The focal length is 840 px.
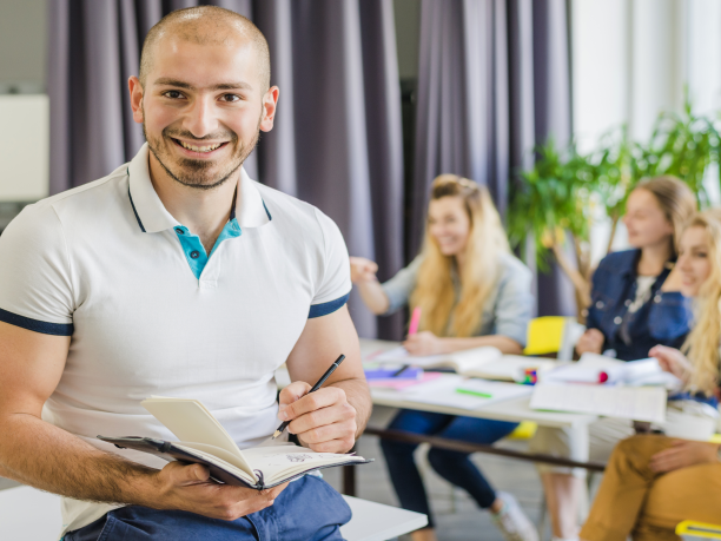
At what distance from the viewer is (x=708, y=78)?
13.7ft

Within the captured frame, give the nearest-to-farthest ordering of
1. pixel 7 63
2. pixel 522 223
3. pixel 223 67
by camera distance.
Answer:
pixel 223 67 < pixel 522 223 < pixel 7 63

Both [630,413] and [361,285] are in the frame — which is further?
[361,285]

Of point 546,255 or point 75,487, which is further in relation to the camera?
point 546,255

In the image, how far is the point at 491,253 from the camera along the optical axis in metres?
3.05

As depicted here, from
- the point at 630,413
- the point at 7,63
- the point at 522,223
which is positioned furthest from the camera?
the point at 7,63

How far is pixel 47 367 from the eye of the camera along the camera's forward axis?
1.25 meters

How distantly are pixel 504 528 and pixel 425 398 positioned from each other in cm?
68

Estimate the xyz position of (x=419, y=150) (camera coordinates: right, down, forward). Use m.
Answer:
(0.31, -0.62, 4.37)

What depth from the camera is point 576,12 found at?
4.42 m

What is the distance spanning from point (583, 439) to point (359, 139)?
189 centimetres

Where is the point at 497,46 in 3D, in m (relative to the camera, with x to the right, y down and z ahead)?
(0.70, -1.14, 4.28)

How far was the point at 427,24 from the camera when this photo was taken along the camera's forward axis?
4.32m

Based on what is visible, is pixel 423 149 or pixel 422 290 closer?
pixel 422 290

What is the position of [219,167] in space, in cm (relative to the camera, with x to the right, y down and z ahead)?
(-23, -17, 137)

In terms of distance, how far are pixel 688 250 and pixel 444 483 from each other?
5.25ft

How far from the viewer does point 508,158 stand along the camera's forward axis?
4.39 meters

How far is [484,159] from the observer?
4322 mm

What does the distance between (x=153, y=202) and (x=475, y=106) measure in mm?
3120

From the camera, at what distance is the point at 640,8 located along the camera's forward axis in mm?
4373

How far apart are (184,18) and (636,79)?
3546mm

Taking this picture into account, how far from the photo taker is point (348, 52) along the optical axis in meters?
3.95

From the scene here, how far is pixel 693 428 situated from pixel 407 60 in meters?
3.02
